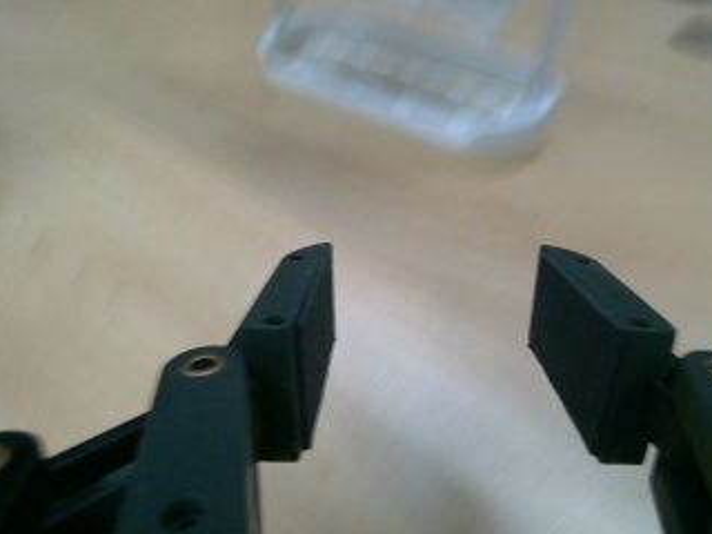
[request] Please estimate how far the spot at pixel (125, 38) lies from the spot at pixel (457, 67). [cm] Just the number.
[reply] 23.5
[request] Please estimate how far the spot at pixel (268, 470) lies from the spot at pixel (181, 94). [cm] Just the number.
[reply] 22.9
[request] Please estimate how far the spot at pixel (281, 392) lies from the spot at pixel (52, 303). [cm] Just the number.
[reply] 14.6
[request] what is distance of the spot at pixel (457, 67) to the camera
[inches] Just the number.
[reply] 10.1
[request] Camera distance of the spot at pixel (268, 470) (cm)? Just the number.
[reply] 13.7
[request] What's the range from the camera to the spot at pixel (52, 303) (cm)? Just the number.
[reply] 18.3
